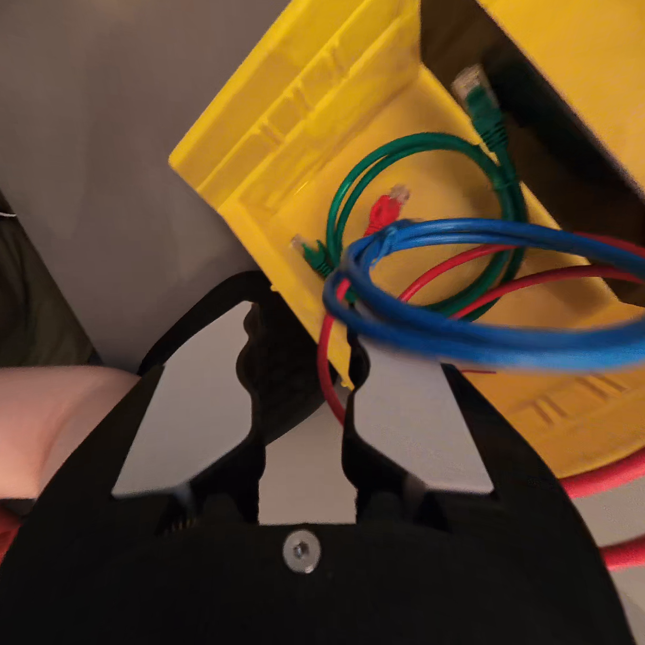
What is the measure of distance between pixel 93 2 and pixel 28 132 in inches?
5.21

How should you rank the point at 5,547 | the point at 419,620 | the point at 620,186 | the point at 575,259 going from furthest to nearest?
the point at 5,547, the point at 575,259, the point at 620,186, the point at 419,620

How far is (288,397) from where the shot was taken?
24.5 centimetres

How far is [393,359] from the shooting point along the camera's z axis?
0.320 feet

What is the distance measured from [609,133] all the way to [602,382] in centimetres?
14.0

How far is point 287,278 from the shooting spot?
0.203 meters

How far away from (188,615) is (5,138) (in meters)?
0.466

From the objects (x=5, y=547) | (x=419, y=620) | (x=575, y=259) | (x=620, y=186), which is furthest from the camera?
(x=5, y=547)

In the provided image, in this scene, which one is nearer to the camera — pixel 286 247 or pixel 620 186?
pixel 620 186

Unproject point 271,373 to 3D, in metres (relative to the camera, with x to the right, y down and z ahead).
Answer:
(-0.040, 0.039, 0.247)

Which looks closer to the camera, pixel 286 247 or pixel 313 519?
pixel 286 247

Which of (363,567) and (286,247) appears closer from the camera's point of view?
(363,567)

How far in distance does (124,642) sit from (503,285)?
207 millimetres

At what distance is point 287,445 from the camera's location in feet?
0.895

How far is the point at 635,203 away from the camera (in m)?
0.132

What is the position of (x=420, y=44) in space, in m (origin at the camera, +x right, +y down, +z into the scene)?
(0.054, -0.156, 0.187)

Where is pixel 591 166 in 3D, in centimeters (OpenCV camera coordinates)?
(10.8, -6.3, 13.8)

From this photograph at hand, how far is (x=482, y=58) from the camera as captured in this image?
0.151 m

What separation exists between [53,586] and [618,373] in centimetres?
20.1

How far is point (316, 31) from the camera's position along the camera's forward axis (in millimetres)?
142

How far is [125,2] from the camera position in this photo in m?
0.262

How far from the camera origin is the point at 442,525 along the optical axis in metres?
0.059

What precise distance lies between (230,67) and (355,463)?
0.295 meters
